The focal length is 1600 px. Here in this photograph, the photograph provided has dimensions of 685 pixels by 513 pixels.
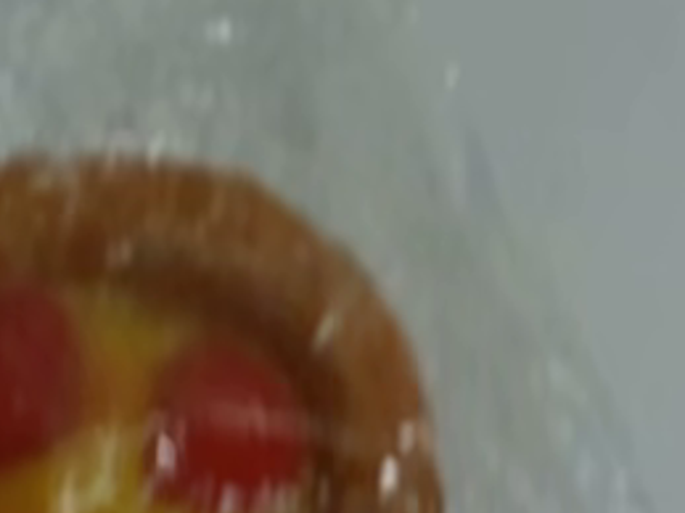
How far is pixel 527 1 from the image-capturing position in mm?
200

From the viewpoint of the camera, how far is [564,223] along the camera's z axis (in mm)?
192

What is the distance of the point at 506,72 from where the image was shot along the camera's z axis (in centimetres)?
19.8

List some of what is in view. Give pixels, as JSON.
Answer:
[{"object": "pastry", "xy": [99, 509]}]

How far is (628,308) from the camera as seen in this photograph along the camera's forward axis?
19.0 centimetres

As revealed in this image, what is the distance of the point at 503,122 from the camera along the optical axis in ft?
0.643

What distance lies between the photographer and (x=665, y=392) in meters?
0.188

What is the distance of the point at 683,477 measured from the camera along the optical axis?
0.187 metres

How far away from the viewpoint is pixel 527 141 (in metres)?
0.195
